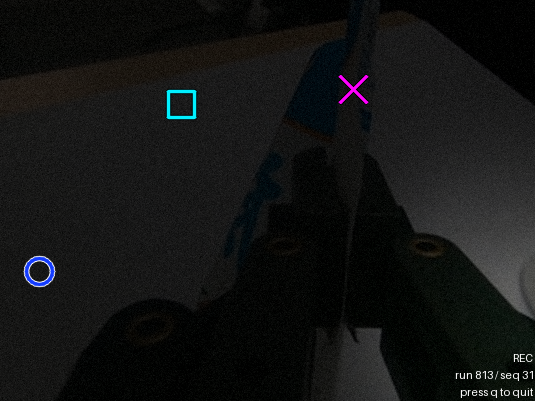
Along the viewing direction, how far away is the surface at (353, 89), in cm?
9.5
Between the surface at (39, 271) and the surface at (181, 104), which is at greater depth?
surface at (181, 104)
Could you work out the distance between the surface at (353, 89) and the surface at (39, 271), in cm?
18.4
